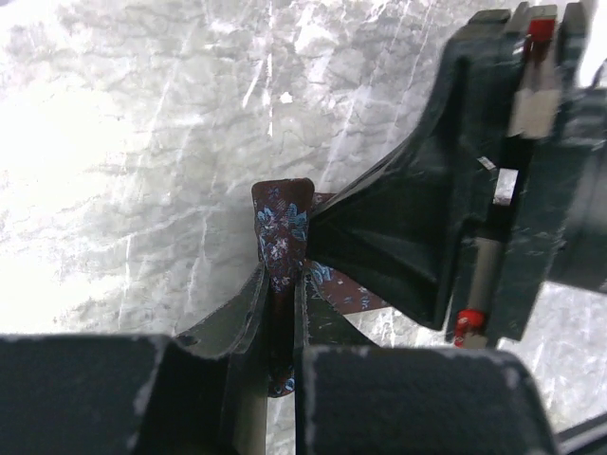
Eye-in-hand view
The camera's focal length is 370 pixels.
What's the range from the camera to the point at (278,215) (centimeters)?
12.3 cm.

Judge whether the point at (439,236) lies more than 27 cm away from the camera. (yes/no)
No.

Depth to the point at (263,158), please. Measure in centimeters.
18.4 cm.

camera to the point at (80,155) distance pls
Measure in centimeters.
15.2 cm.

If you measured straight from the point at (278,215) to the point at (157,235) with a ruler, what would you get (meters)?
0.074 m.

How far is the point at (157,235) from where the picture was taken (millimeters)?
168 mm.

